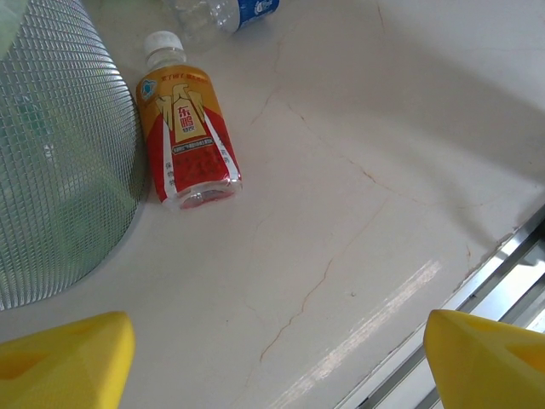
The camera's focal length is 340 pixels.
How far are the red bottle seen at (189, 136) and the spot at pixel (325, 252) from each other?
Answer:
13.8 centimetres
